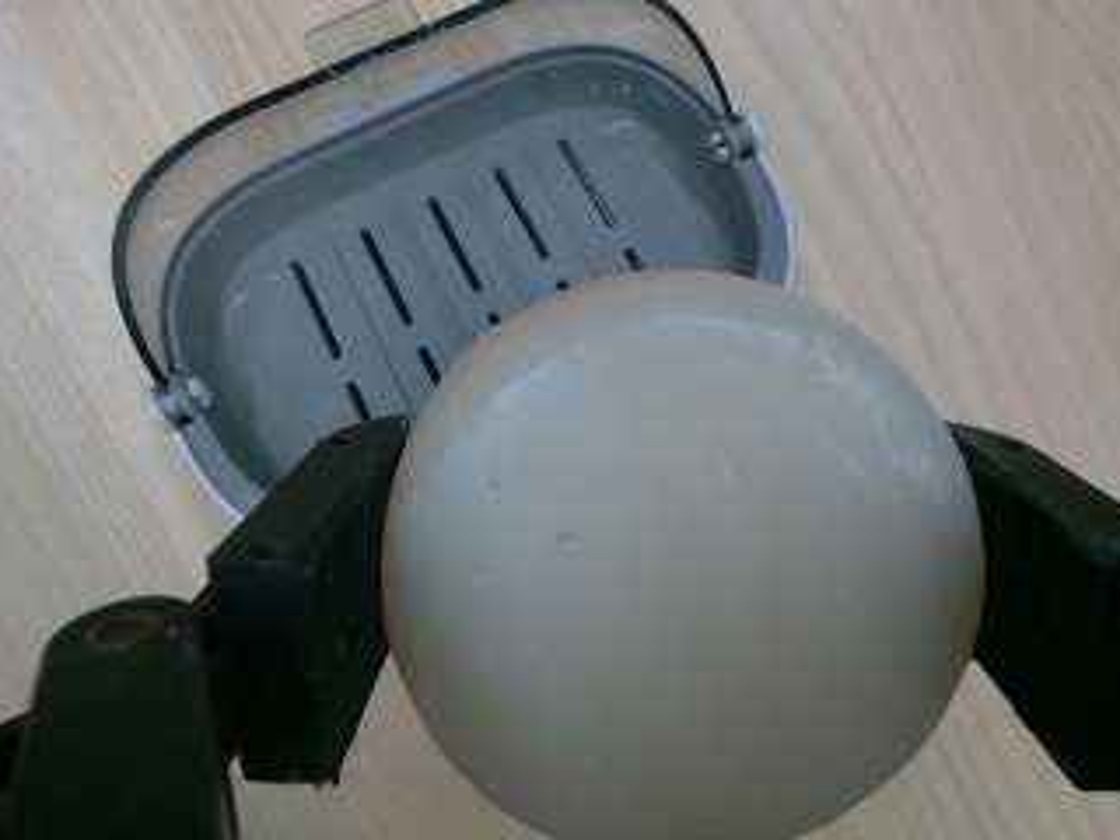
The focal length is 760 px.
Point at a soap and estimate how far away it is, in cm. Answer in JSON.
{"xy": [680, 547], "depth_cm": 7.4}
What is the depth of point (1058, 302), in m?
0.227
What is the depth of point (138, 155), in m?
0.185
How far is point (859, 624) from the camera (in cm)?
7.6
